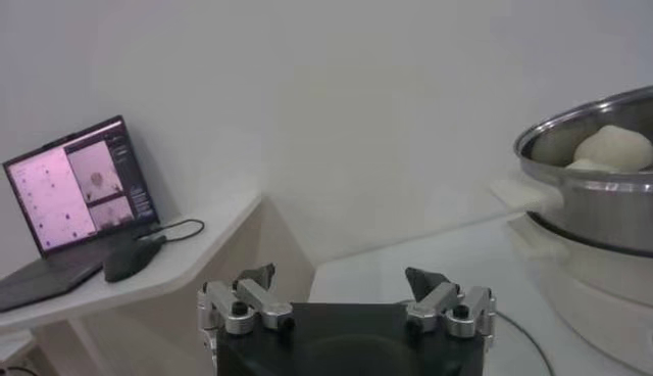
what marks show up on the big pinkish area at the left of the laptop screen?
small scattered dark dots
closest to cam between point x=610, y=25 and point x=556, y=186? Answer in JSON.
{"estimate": "point x=556, y=186"}
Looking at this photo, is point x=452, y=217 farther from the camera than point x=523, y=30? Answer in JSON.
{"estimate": true}
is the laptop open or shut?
open
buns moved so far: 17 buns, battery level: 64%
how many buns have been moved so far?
17 buns have been moved so far.
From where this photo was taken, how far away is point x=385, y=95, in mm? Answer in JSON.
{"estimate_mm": 664}
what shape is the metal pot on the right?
round
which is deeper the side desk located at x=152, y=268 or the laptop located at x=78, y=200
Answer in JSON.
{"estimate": "laptop"}
